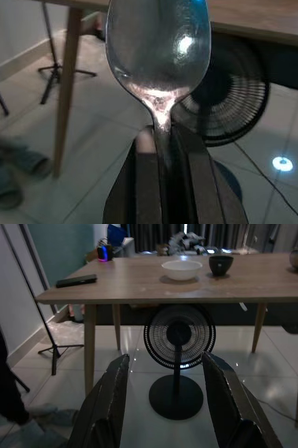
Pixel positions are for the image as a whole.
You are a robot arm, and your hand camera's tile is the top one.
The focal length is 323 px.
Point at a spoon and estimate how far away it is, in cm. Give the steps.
Position in the image: (159, 18)
Endpoints: (109, 65), (208, 65)
Apparent span = 208 - 109 = 99 px
True span ≈ 3.8 cm
Depth = focal length · true span / apparent span = 323 · 3.8 / 99 = 12.4 cm
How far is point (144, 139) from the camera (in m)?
0.092
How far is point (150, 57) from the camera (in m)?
0.121
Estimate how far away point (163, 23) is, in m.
0.123
